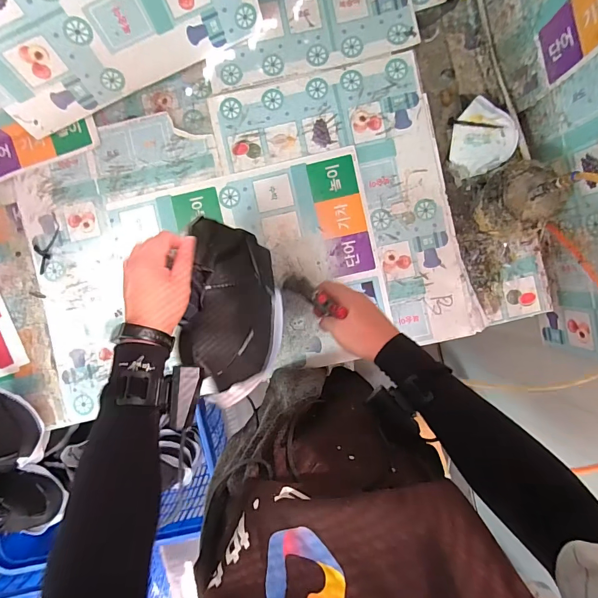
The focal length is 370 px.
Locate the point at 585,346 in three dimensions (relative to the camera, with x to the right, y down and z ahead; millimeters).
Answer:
(507, 83, 653)

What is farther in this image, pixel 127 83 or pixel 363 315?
pixel 127 83

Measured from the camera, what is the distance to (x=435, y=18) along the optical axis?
68.1cm

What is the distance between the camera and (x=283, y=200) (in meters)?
0.69

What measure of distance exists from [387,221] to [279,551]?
553mm

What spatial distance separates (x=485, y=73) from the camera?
0.68 meters

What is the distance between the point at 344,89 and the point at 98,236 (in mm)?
538

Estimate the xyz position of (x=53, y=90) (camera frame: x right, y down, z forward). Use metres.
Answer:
(-0.420, -0.358, 0.633)

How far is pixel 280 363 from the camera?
2.276 ft

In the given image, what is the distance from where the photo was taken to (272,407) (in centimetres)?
64.1

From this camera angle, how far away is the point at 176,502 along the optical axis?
121.9cm

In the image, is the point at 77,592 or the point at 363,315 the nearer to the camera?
the point at 77,592

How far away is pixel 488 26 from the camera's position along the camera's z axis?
665 mm

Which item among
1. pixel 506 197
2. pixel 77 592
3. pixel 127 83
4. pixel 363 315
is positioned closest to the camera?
pixel 77 592

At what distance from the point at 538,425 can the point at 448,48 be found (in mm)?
768

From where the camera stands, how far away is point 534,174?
55.8cm

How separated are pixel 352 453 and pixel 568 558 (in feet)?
0.69

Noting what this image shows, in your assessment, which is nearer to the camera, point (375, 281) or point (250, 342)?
point (250, 342)

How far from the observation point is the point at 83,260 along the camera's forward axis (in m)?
0.71

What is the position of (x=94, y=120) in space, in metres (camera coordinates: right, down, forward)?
(-0.387, -0.338, 0.700)

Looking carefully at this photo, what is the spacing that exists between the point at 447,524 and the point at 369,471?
0.18 meters

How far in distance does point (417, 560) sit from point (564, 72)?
0.69m

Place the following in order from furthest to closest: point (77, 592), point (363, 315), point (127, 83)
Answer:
1. point (127, 83)
2. point (363, 315)
3. point (77, 592)
